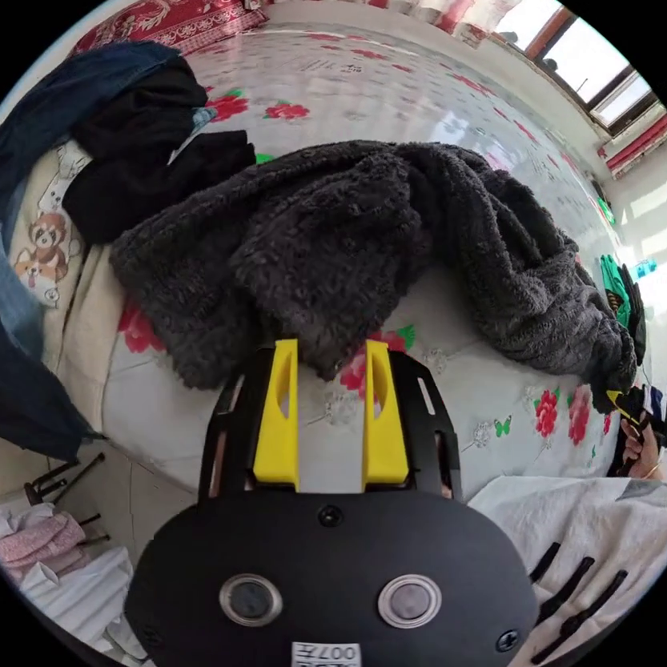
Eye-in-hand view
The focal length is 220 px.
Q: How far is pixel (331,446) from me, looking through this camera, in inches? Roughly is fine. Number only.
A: 8
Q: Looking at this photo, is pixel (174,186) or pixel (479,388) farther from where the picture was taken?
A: pixel (479,388)
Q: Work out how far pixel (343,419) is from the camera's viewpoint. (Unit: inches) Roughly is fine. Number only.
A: 9
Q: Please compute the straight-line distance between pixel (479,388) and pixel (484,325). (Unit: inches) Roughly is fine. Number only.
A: 3
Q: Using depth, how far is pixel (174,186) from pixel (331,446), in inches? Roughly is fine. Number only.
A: 13
